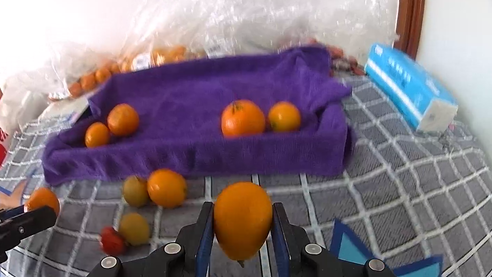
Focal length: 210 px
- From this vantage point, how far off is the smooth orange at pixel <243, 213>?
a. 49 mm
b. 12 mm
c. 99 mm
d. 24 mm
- c.
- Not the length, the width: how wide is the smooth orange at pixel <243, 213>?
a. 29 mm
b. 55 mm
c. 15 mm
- a.
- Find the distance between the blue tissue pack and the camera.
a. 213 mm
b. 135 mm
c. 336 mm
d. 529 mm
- a.
